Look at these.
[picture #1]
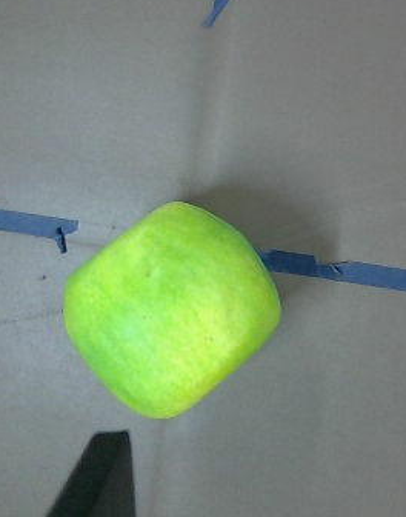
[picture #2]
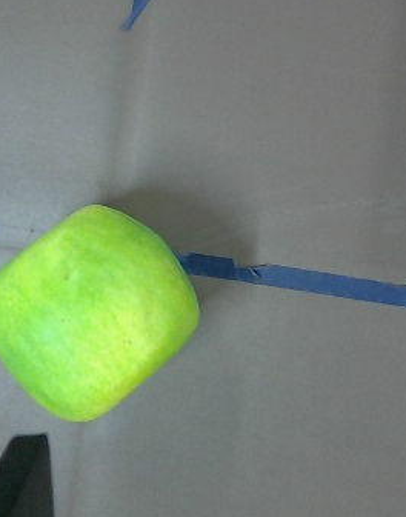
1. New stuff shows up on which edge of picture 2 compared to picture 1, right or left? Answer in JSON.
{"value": "right"}
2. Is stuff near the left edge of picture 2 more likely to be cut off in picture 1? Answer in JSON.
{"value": "no"}
